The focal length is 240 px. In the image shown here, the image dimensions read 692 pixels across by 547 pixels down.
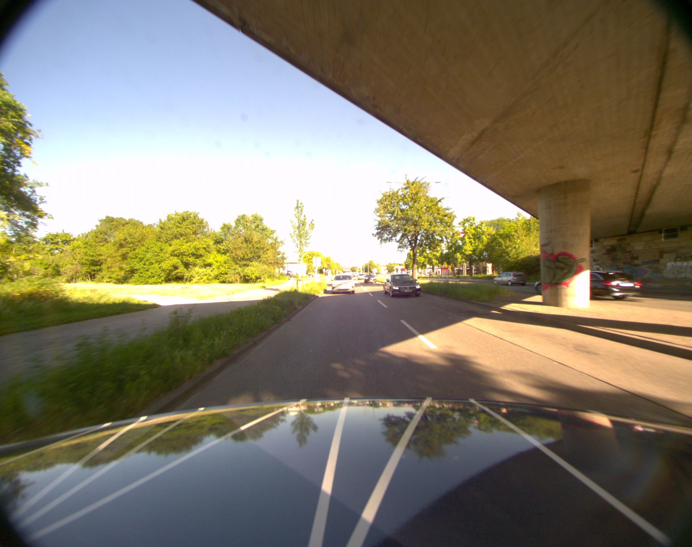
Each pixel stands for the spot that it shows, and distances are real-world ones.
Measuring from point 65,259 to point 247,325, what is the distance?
68.3 metres

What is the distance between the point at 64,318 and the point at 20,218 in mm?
6382

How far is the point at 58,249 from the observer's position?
51431 millimetres

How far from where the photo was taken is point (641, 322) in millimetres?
6350

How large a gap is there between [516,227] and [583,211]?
112 feet

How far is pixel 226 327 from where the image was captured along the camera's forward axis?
19.9 ft

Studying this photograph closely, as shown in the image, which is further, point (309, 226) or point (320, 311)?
point (309, 226)

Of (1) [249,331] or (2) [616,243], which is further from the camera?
(2) [616,243]

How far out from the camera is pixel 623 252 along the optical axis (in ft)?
68.9

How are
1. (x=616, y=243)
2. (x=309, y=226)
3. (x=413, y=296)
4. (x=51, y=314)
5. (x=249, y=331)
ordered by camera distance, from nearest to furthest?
(x=249, y=331), (x=51, y=314), (x=413, y=296), (x=309, y=226), (x=616, y=243)

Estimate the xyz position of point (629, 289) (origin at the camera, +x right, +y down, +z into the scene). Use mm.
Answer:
(11928, 561, 10273)

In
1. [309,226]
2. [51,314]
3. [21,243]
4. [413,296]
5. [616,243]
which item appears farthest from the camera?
[616,243]

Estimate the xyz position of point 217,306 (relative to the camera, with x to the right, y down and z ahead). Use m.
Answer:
(-6.44, 1.50, 12.02)

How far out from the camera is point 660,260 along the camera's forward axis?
18.5m

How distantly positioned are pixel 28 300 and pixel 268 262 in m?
29.8

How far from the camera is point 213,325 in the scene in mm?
6205

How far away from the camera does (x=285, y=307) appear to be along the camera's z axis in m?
9.52

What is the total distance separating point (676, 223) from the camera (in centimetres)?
1623

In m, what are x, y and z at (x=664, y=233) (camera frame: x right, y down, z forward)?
(26.00, -3.51, 19.90)

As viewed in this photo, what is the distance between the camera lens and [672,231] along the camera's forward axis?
19431 millimetres

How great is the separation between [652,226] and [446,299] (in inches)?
670

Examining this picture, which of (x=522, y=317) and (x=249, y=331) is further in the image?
(x=522, y=317)

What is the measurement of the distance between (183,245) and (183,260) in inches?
120
